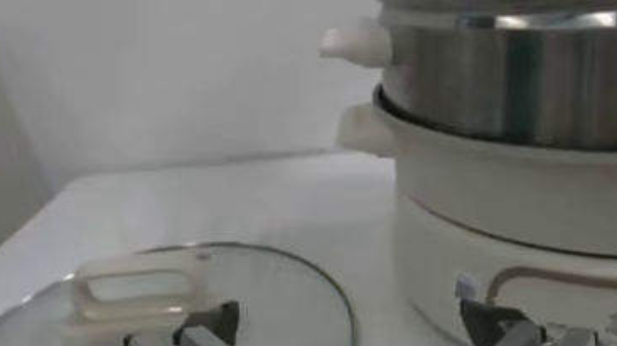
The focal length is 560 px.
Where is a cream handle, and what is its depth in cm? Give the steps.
Pixel: (179, 260)
Edges: (71, 294), (205, 279)
Size in pixels = sqrt((205 - 71)**2 + (294 - 279)**2) = 135 px
Physical size ~ 9.1 cm
Depth = focal length * physical size / size in pixels = 560 * 9.1 / 135 = 37.7 cm
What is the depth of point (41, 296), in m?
0.460
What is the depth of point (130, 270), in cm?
35.4
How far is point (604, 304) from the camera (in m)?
0.279
